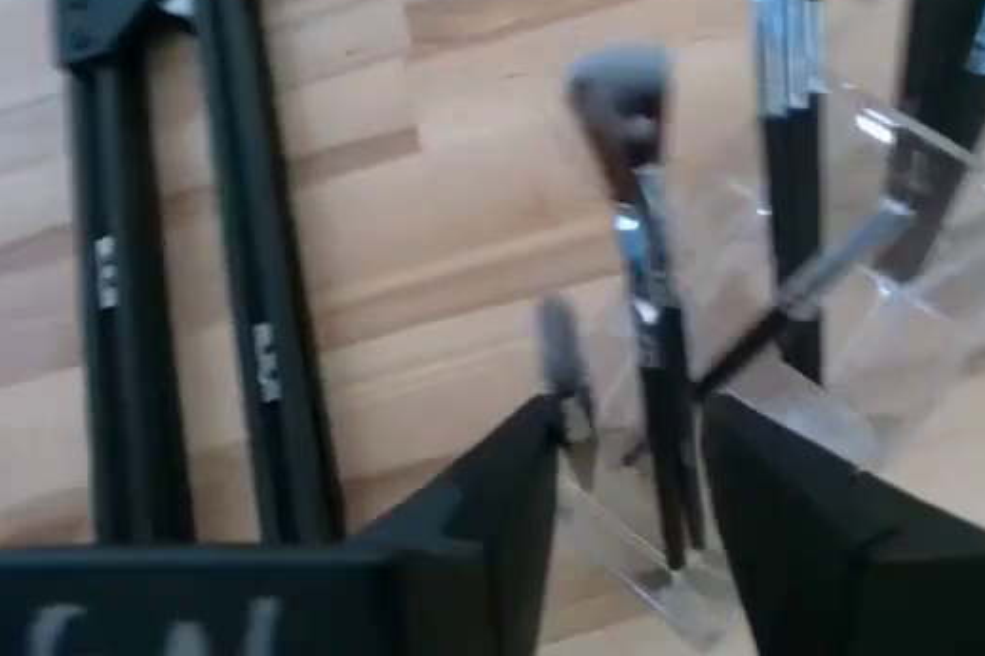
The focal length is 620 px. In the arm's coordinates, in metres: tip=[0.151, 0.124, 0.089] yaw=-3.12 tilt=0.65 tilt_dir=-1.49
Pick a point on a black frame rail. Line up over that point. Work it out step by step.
Black frame rail: pixel (139, 278)
Spot straight below the gripper: (625, 465)
Offset right in the picture ≈ -0.180 m
Offset up in the picture ≈ 0.068 m
Picture right, in the arm's axes = (cos(yaw), sin(yaw)) = (cos(-3.12), sin(-3.12)) = (-1.000, -0.022)
Picture up, in the arm's axes = (-sin(yaw), cos(yaw)) = (0.022, -1.000)
Move = offset right × picture right + offset up × picture up = -0.180 × (-1.000, -0.022) + 0.068 × (0.022, -1.000) = (0.181, -0.064) m
Target = tip + move = (0.151, 0.124) + (0.181, -0.064) = (0.332, 0.060) m
Length of the move = √(0.181² + (-0.064)²) = 0.192 m
Lined up before moving (within 0.02 m)? 0.192 ≥ 0.02, so no
